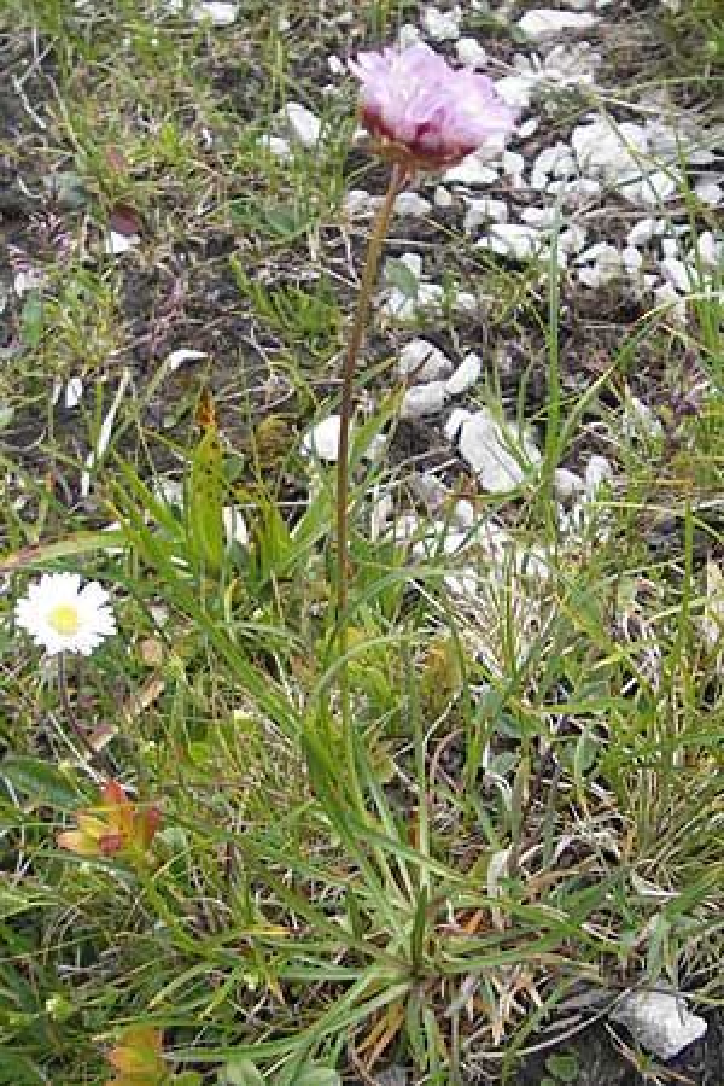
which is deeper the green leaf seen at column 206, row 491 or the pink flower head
green leaf
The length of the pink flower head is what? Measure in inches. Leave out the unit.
1.0
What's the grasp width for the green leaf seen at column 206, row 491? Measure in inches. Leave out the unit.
0.3
